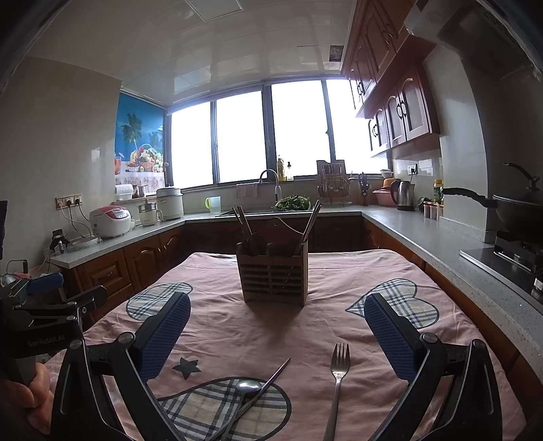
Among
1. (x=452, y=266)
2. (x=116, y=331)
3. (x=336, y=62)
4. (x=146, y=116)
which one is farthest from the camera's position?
(x=146, y=116)

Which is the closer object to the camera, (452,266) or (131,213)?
(452,266)

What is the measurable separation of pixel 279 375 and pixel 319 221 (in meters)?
1.301

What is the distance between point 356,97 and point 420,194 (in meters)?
1.069

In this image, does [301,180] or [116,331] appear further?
[301,180]

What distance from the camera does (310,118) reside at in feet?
6.636

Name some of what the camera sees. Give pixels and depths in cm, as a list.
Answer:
- metal fork (337, 379): 22.3 cm
- metal chopstick (267, 383): 23.0 cm
- metal spoon (245, 389): 22.0 cm
- wooden slatted utensil holder (273, 273): 43.4 cm

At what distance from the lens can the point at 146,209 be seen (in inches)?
58.54

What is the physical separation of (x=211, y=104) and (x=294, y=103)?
3.276 ft

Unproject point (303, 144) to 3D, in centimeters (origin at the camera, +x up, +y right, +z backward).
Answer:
(94.8, 29.4, -209.3)

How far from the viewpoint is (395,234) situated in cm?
76.2

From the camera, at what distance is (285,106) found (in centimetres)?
203.7

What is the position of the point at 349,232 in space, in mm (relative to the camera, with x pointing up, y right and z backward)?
(4, 530, -1446)

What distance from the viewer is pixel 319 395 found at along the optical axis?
202 millimetres

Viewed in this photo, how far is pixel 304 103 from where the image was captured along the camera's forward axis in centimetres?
199.3

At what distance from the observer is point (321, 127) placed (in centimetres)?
202.2

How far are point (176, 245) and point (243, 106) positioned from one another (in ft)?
5.658

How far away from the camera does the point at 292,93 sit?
1.984m
